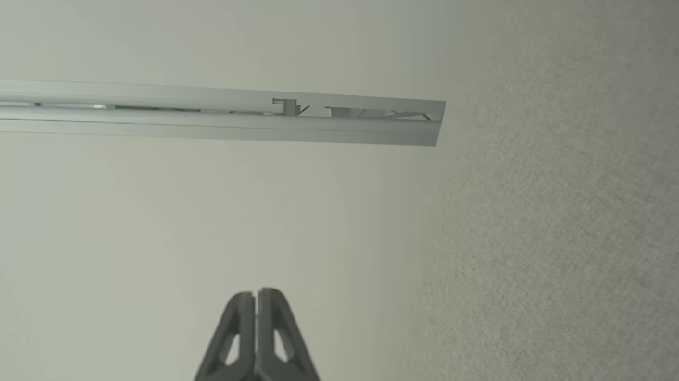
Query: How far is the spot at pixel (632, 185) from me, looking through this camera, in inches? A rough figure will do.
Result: 8 inches.
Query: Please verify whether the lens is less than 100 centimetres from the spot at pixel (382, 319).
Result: yes
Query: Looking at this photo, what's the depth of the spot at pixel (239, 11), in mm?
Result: 686 millimetres.
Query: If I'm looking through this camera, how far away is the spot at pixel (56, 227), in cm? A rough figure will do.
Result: Depth: 74 centimetres.
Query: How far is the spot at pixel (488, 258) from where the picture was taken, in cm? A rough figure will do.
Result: 30 centimetres from the camera.
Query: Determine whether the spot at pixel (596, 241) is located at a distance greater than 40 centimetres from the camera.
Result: no
